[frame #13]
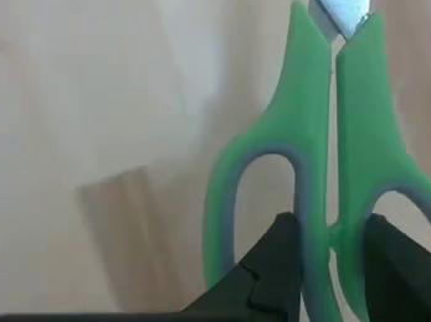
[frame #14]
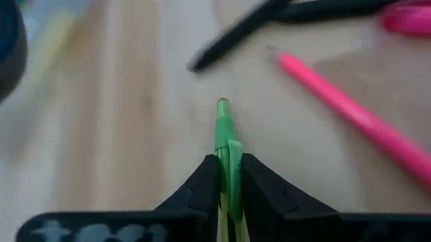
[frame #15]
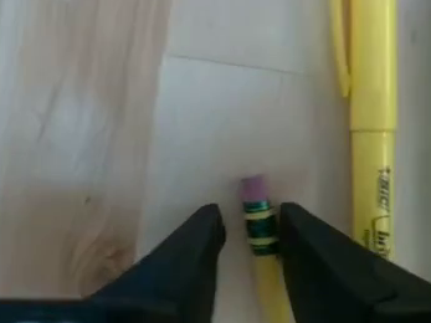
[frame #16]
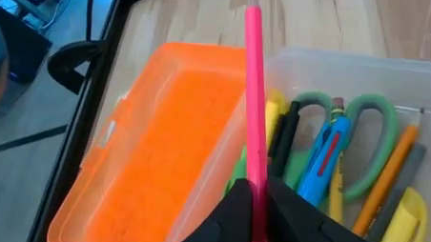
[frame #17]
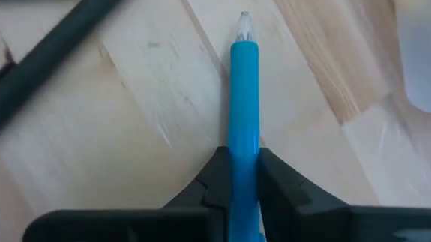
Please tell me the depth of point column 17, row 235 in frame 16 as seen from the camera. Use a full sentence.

Seen from the camera, point column 17, row 235 in frame 16 lies at a depth of 190.8 cm.

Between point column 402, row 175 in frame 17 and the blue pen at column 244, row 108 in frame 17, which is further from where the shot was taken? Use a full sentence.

From the camera's viewpoint, the farther of the blue pen at column 244, row 108 in frame 17 and point column 402, row 175 in frame 17 is point column 402, row 175 in frame 17.

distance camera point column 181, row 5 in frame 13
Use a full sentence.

Measured from the camera, point column 181, row 5 in frame 13 is 15.4 cm away.

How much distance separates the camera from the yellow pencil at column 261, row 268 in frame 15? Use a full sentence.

Seen from the camera, the yellow pencil at column 261, row 268 in frame 15 lies at a depth of 9.9 cm.

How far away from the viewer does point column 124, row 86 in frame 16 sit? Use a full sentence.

The distance between the lens and point column 124, row 86 in frame 16 is 38.2 cm.

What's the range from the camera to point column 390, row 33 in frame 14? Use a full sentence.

The estimated depth of point column 390, row 33 in frame 14 from the camera is 11.4 cm.

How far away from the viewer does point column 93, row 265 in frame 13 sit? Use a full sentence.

Seen from the camera, point column 93, row 265 in frame 13 lies at a depth of 14.0 cm.

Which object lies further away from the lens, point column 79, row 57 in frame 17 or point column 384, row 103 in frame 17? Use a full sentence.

Of the pair point column 79, row 57 in frame 17 and point column 384, row 103 in frame 17, the one farther out is point column 384, row 103 in frame 17.

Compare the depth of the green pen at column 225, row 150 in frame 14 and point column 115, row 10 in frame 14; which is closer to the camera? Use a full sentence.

From the camera's viewpoint, the closer of the green pen at column 225, row 150 in frame 14 and point column 115, row 10 in frame 14 is the green pen at column 225, row 150 in frame 14.

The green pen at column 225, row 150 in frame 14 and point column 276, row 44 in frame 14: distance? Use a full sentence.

Taking depth into account, the green pen at column 225, row 150 in frame 14 and point column 276, row 44 in frame 14 are 6.8 cm apart.

